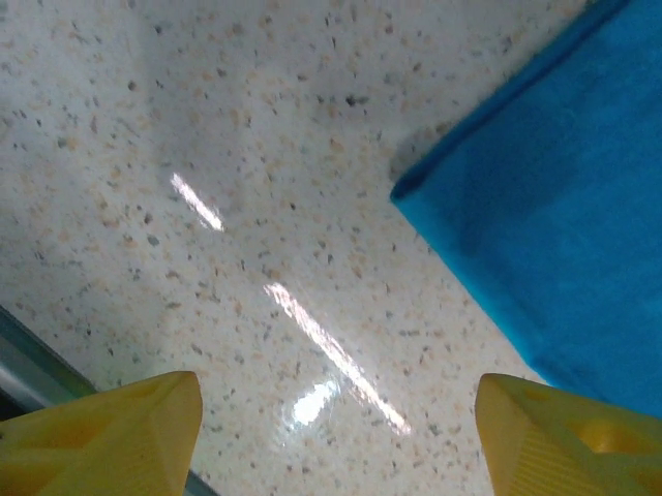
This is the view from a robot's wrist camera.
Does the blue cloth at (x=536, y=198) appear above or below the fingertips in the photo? above
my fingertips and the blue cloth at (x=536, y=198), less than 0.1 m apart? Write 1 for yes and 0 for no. 1
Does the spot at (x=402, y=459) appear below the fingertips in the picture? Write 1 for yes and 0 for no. 1
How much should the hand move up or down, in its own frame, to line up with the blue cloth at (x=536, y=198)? 0.031 m up
